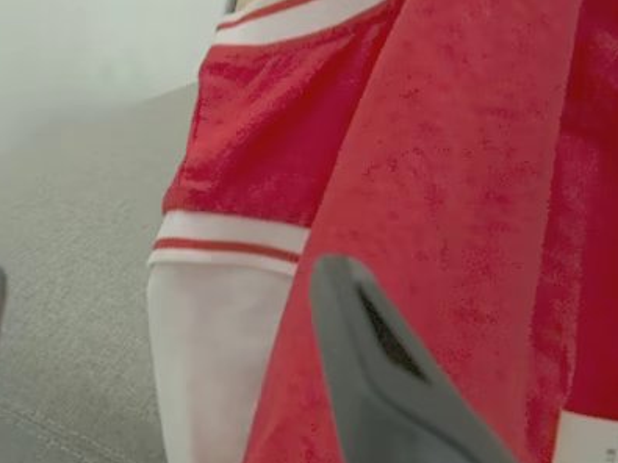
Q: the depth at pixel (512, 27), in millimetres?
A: 217
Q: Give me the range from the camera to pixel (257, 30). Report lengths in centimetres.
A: 26.5
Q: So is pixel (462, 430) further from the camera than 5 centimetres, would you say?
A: yes
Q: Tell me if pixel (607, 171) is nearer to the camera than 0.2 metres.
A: no
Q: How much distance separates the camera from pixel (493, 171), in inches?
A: 8.6
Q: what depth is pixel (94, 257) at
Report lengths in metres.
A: 0.476
